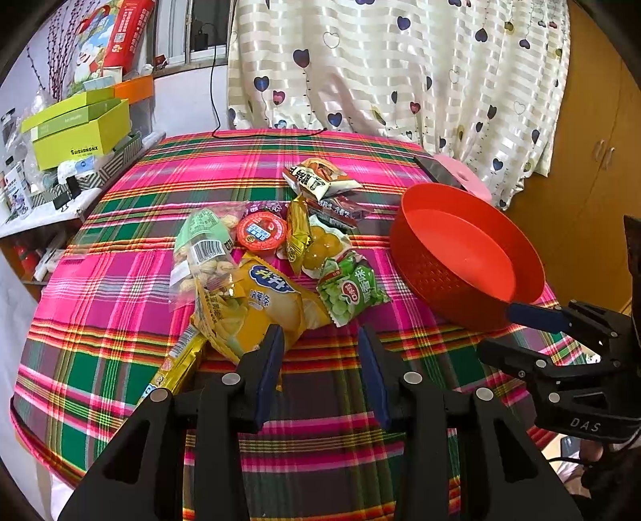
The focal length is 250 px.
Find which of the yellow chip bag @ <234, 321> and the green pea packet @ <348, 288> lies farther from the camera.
green pea packet

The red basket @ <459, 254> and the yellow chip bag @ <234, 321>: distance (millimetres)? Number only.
283

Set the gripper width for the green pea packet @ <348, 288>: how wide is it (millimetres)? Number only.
52

